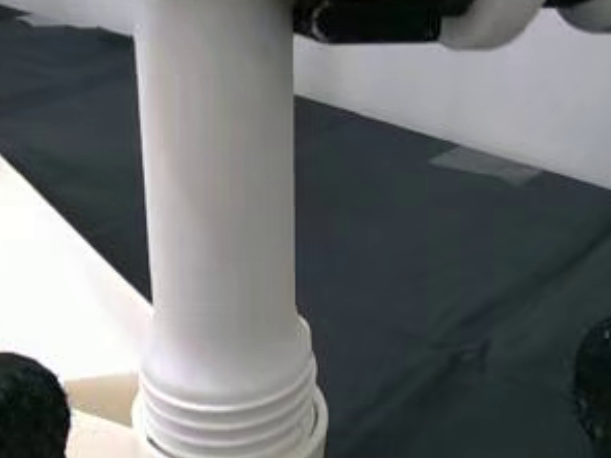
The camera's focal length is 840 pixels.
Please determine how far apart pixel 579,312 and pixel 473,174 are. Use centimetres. The distance is about 15.7 cm.
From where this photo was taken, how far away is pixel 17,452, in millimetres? It's about 82 mm away.
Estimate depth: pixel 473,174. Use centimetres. About 51.4 cm from the camera.
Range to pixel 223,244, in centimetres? The depth is 20.2 cm.
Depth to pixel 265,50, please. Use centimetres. About 18.2 cm.
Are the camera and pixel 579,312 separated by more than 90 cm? nope
